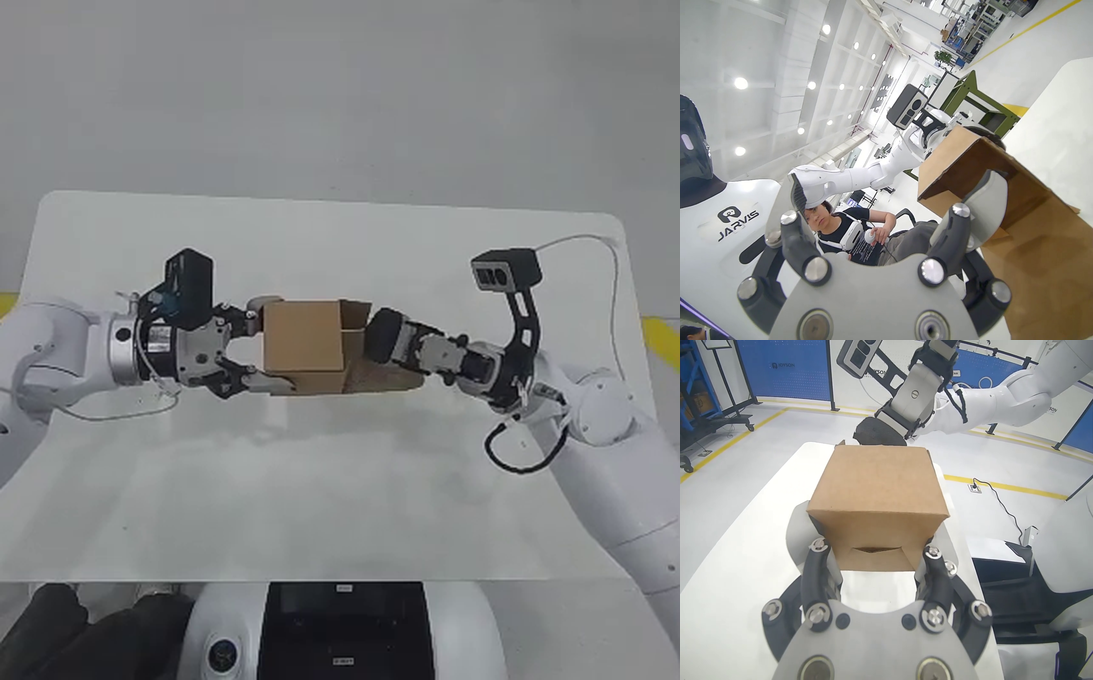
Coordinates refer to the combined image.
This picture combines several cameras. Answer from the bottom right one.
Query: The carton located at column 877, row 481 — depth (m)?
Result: 0.097 meters.
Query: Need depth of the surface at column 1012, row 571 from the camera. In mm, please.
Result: 642 millimeters.
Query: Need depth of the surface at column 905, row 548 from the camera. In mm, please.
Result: 107 millimeters.
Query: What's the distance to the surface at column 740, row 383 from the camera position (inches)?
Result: 93.2 inches.
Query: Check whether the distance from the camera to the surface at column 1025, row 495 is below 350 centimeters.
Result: Yes.
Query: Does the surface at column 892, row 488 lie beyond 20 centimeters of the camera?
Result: No.
